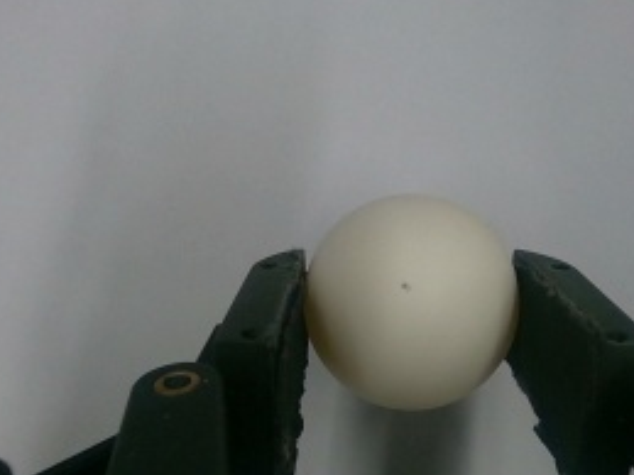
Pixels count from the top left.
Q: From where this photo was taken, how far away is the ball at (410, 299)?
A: ~70 millimeters
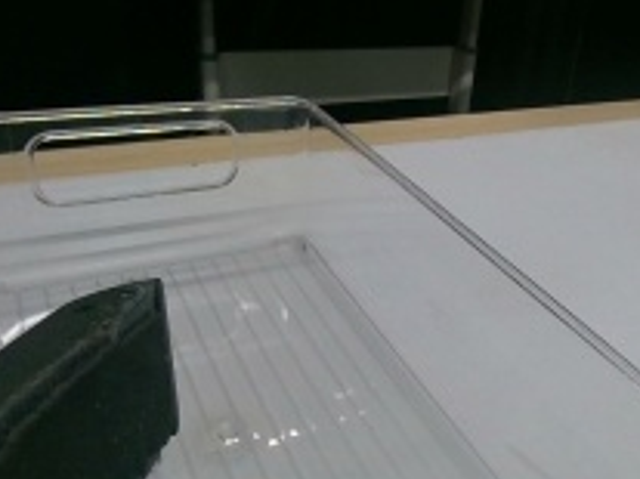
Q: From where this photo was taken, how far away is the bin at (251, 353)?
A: ~281 millimeters
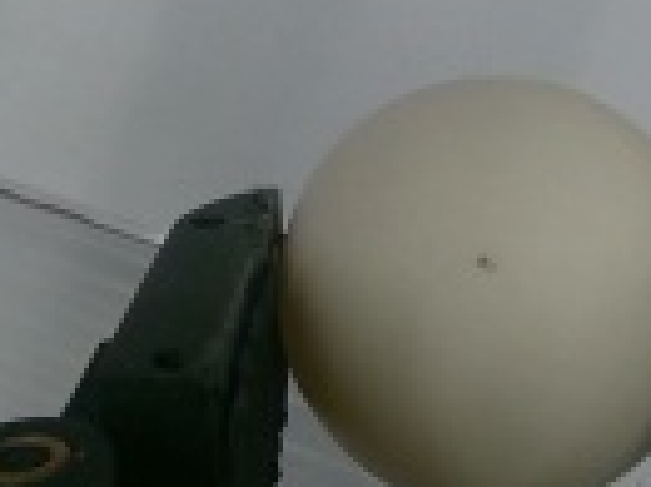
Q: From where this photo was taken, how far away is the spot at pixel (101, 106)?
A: ~270 millimeters
